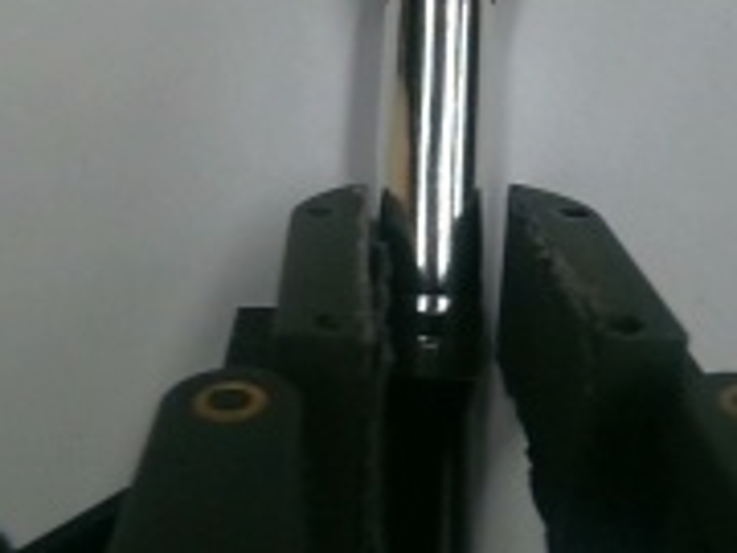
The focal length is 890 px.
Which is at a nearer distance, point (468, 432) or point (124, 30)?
point (468, 432)

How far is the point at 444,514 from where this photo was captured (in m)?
0.09

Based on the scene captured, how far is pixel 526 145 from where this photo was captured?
118mm

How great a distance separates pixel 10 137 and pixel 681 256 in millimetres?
90

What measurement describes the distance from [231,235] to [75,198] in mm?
21

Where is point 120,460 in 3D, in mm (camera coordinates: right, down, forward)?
(-31, 23, 113)

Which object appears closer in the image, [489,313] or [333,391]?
[333,391]

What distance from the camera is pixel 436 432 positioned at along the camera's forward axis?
0.296 ft

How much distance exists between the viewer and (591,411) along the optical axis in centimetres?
7.0

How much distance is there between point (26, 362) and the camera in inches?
4.49

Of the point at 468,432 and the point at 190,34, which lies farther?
the point at 190,34

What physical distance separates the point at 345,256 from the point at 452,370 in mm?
17

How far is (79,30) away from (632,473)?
0.09m

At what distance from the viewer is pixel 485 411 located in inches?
3.78

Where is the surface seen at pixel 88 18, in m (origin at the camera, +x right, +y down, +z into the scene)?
(-0.038, -0.035, 0.119)

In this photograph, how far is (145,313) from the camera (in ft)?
0.38

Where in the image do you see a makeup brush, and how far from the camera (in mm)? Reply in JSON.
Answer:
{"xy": [436, 22], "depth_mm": 94}

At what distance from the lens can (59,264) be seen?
11.5 cm
